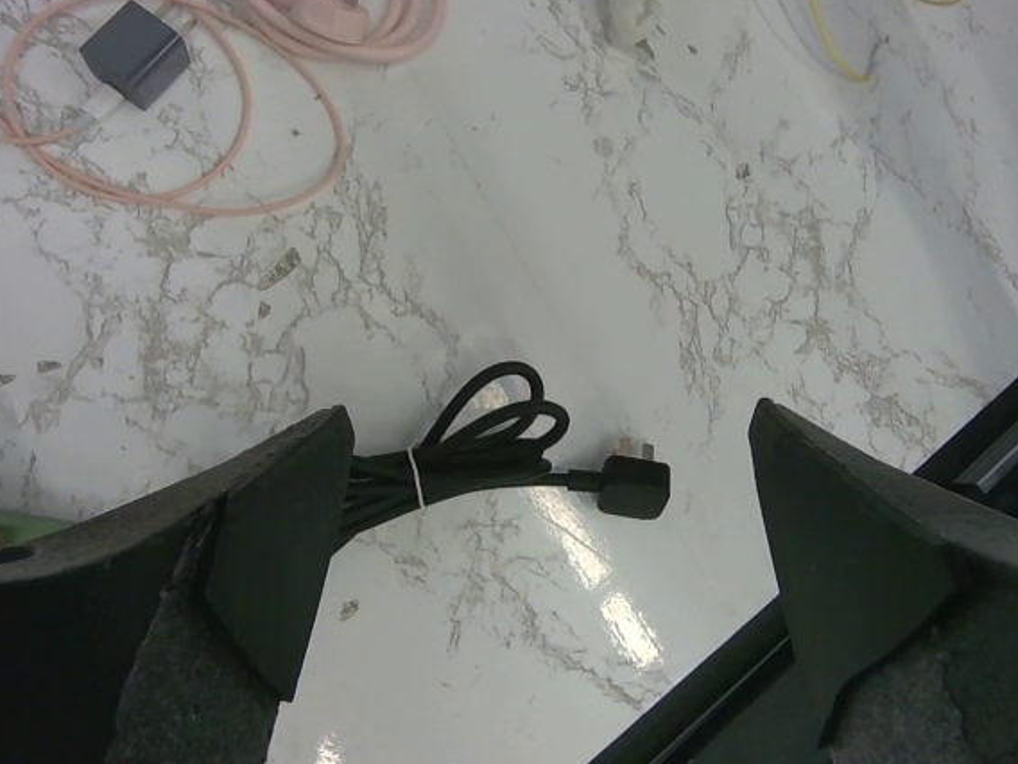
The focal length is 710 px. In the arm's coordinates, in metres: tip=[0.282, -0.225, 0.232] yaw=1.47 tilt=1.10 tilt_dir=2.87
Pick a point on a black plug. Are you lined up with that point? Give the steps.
Black plug: pixel (629, 485)
Spot straight below the gripper: (424, 450)
Gap right in the image ≈ 0.103 m
Gap up in the image ≈ -0.017 m
Image right, in the arm's axes = (cos(yaw), sin(yaw)) = (cos(1.47), sin(1.47)) = (0.101, 0.995)
Image up, in the arm's axes = (-sin(yaw), cos(yaw)) = (-0.995, 0.101)
Move = gap right * image right + gap up * image up = 0.103 * (0.101, 0.995) + (-0.017) * (-0.995, 0.101) = (0.027, 0.101) m
New position = tip + move = (0.282, -0.225) + (0.027, 0.101) = (0.309, -0.124) m
Distance to move = sqrt(0.027^2 + 0.101^2) = 0.105 m
Lined up (within 0.02 m)? 0.105 >= 0.02, so no
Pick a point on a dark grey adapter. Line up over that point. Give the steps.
Dark grey adapter: pixel (135, 52)
Spot straight below the gripper: (424, 450)
Gap right in the image ≈ -0.135 m
Gap up in the image ≈ 0.172 m
Image right, in the arm's axes = (cos(yaw), sin(yaw)) = (cos(1.47), sin(1.47)) = (0.101, 0.995)
Image up, in the arm's axes = (-sin(yaw), cos(yaw)) = (-0.995, 0.101)
Move = gap right * image right + gap up * image up = -0.135 * (0.101, 0.995) + 0.172 * (-0.995, 0.101) = (-0.185, -0.117) m
New position = tip + move = (0.282, -0.225) + (-0.185, -0.117) = (0.097, -0.342) m
Distance to move = sqrt((-0.185)^2 + (-0.117)^2) = 0.219 m
Lined up before the move (within 0.02 m)? 0.219 >= 0.02, so no
